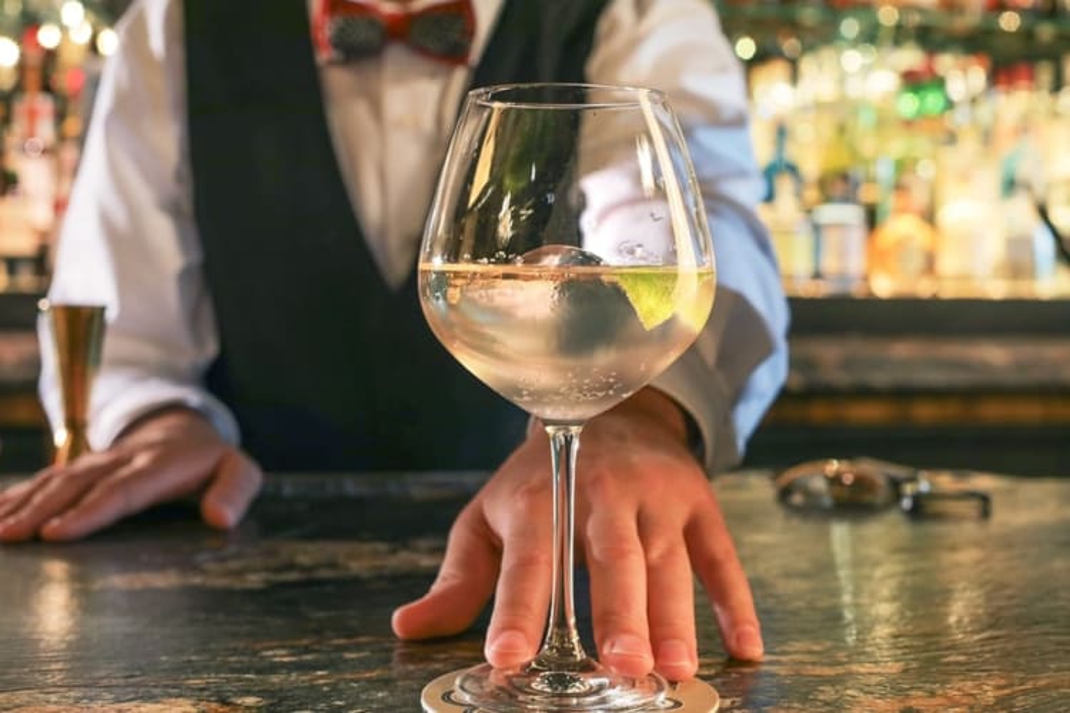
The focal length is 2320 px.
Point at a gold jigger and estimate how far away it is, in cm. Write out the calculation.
Position in the image: (74, 371)
Endpoints: (70, 461), (76, 305)
Span in pixels = sqrt((76 - 70)^2 + (461 - 305)^2) = 156 px
Real span ≈ 9.6 cm
Depth = focal length * real span / span in pixels = 2320 * 9.6 / 156 = 142.8 cm
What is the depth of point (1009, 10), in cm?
303.6
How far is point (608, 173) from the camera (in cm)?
96.5
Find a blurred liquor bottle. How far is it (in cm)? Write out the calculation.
Position in the image: (788, 216)
Endpoints: (776, 126), (799, 291)
Span in pixels = sqrt((799 - 776)^2 + (291 - 126)^2) = 167 px
Real span ≈ 21.2 cm
Depth = focal length * real span / span in pixels = 2320 * 21.2 / 167 = 294.5 cm
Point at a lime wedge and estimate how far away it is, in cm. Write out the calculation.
Position in the image: (668, 295)
Endpoints: (621, 288), (711, 301)
Span in pixels = sqrt((711 - 621)^2 + (301 - 288)^2) = 91 px
Real span ≈ 3.8 cm
Depth = focal length * real span / span in pixels = 2320 * 3.8 / 91 = 96.9 cm
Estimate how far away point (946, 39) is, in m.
3.02
